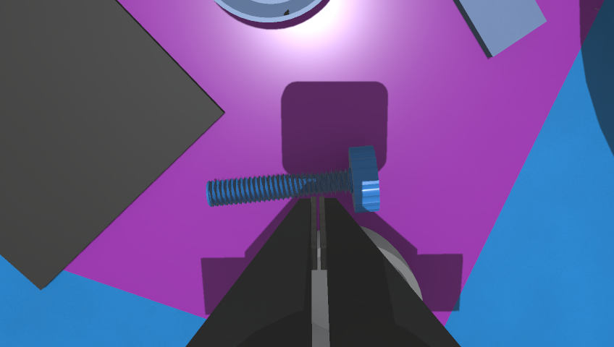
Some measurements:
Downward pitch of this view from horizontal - 77°
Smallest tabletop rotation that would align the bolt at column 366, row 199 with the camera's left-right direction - 6°
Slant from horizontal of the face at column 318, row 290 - 0°
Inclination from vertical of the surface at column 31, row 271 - 90°
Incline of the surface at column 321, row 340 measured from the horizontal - 84°
